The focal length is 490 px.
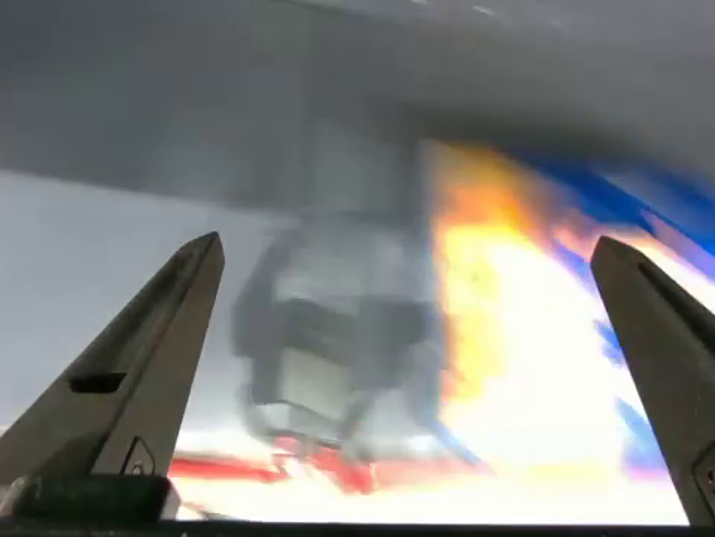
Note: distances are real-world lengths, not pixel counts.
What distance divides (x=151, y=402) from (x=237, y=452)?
0.185 meters

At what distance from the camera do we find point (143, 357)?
82 mm

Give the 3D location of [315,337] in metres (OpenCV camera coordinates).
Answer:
(-0.024, 0.039, 0.275)

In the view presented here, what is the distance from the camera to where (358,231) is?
11.70 inches

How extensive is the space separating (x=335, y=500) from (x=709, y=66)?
416 mm

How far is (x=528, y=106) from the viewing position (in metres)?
0.343

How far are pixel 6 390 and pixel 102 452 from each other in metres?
0.230

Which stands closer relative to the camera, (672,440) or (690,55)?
(672,440)

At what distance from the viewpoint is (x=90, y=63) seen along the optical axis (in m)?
0.301

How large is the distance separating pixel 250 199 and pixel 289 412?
125mm

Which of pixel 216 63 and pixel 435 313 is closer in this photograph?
pixel 435 313

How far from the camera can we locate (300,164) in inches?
11.93

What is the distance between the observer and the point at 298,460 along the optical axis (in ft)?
0.844

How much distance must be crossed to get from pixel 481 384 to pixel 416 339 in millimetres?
60

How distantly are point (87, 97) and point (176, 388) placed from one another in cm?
26.8

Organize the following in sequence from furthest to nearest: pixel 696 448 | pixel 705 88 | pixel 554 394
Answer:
1. pixel 705 88
2. pixel 554 394
3. pixel 696 448

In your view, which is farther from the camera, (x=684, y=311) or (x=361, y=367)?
(x=361, y=367)

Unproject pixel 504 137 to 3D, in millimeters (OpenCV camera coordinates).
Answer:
(101, -89, 330)

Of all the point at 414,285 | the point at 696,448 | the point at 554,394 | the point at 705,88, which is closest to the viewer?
the point at 696,448

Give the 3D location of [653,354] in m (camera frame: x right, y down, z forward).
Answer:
(0.059, 0.017, 0.096)

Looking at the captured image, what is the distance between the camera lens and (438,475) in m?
0.263

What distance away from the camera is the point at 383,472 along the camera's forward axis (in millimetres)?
261

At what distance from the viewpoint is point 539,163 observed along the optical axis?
0.265 m
